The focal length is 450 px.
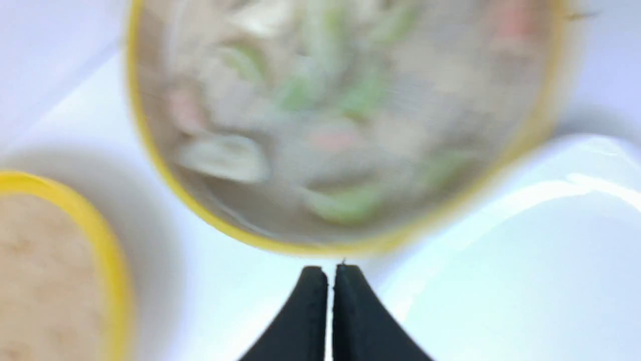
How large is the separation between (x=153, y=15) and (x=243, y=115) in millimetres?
80

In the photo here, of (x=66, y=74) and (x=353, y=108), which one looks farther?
(x=66, y=74)

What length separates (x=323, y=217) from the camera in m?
0.296

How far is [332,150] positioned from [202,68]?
101 millimetres

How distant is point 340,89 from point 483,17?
0.100 m

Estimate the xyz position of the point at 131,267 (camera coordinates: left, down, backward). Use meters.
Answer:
(0.143, 0.061, -0.342)

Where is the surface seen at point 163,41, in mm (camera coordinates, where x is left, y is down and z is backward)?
(102, -92, -289)

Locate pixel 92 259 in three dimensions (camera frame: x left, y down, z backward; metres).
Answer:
(0.155, 0.049, -0.306)

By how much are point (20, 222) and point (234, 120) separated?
169mm

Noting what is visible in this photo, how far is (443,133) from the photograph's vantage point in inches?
11.45

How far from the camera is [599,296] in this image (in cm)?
30.8

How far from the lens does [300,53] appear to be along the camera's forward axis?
28.2 cm

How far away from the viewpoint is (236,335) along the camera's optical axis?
33.2 cm

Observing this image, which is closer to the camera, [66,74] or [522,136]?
[522,136]

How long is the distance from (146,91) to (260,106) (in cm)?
6.9

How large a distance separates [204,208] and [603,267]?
0.876 feet

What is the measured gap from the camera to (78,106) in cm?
35.0

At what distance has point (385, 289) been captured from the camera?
0.317 m

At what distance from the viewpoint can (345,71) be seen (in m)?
0.279

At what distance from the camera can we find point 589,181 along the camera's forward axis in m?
0.305

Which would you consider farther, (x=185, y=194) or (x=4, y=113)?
(x=4, y=113)
